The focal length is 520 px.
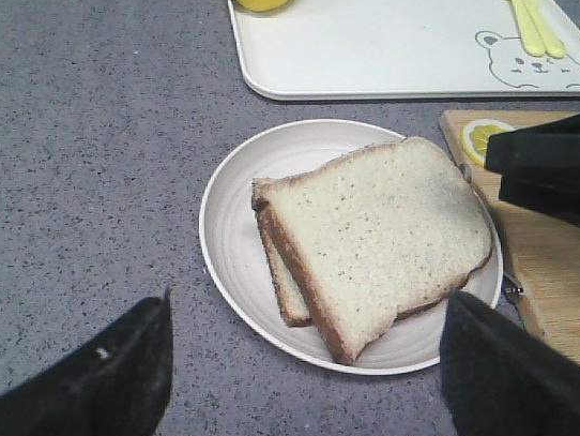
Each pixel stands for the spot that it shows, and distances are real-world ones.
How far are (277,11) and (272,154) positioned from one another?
21.1cm

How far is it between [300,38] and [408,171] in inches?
8.85

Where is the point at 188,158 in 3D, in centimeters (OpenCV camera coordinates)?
(-7.5, -4.5, 39.1)

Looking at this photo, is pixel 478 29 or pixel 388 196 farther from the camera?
pixel 478 29

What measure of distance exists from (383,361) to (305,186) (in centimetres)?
11.1

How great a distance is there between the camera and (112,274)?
0.324 m

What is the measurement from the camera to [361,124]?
0.397 m

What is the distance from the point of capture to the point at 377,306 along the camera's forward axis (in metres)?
0.296

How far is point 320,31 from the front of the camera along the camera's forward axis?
515 mm

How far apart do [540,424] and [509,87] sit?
489 mm

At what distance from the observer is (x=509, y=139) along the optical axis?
271mm

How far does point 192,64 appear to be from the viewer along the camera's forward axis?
1.494 feet

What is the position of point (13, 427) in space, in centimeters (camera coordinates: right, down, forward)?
(-3.4, 2.6, 6.7)

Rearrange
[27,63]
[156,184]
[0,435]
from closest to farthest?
1. [0,435]
2. [156,184]
3. [27,63]

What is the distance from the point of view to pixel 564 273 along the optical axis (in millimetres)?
353

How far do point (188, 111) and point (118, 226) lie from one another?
0.121 metres

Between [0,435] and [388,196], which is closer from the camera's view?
[0,435]

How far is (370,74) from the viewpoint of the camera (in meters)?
0.490

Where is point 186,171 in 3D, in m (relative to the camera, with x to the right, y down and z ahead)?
(-0.075, -0.033, 0.382)

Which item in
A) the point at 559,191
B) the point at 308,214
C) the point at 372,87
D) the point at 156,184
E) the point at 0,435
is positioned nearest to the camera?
the point at 0,435

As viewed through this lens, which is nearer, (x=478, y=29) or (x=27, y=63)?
(x=27, y=63)

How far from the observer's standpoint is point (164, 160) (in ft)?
1.265

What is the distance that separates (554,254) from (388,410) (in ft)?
0.546
